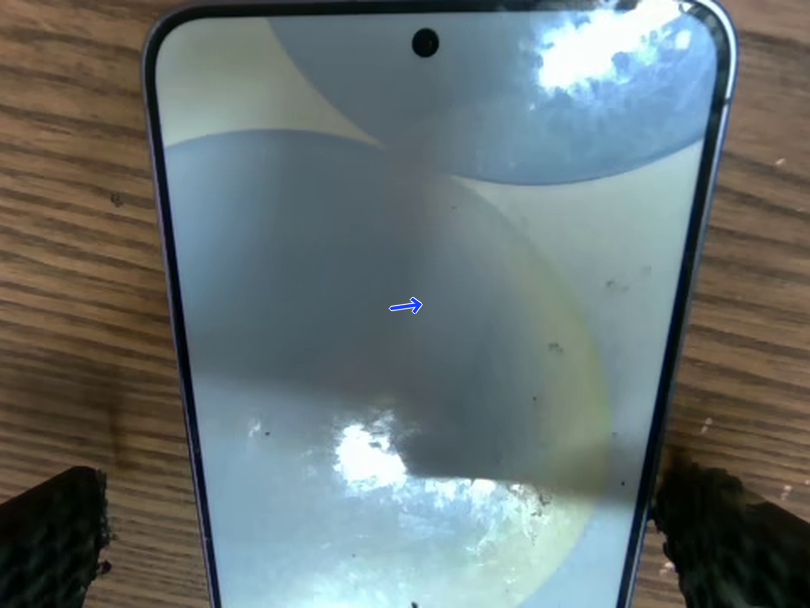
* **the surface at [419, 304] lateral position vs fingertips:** Right by 8 mm
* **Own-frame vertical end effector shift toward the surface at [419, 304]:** Up
